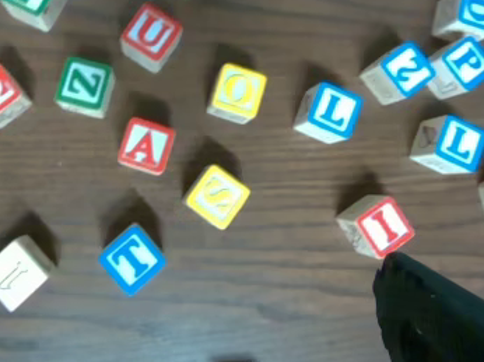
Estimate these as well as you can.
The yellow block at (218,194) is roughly 31 mm across.
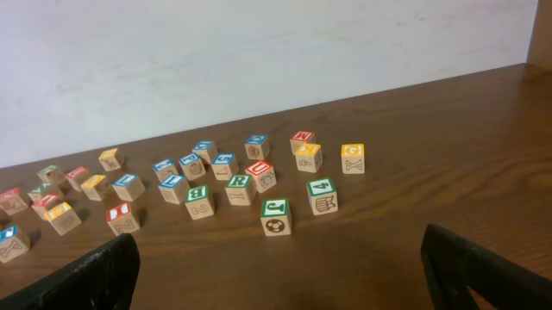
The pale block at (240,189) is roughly 41 mm across.
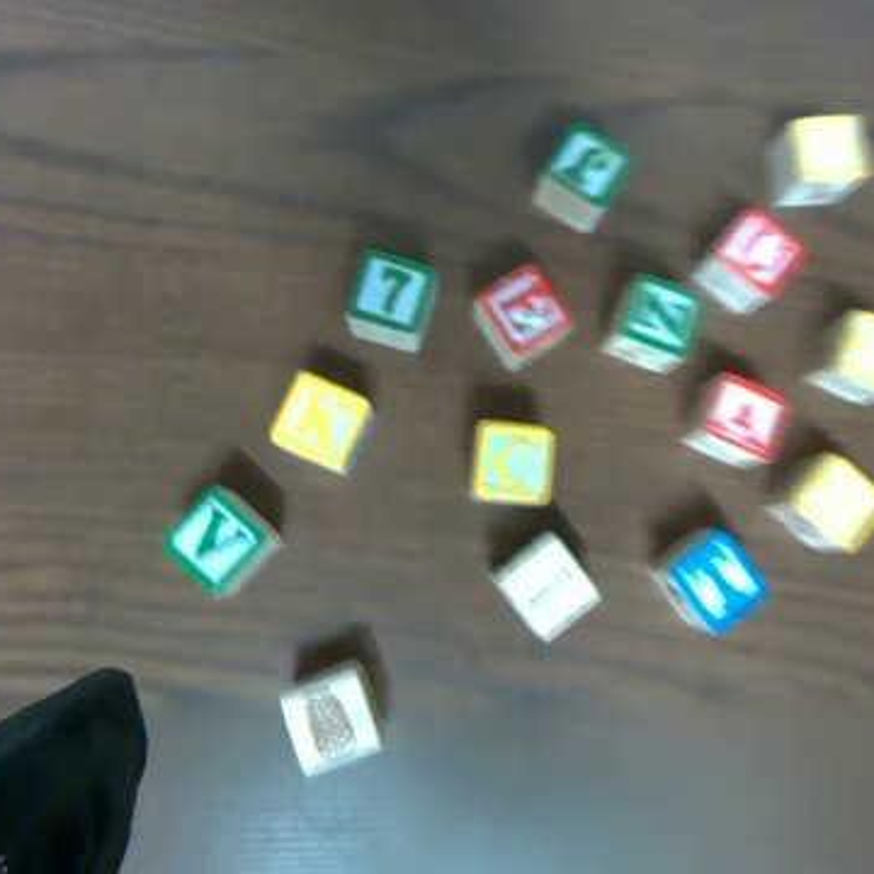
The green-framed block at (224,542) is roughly 33 mm across.
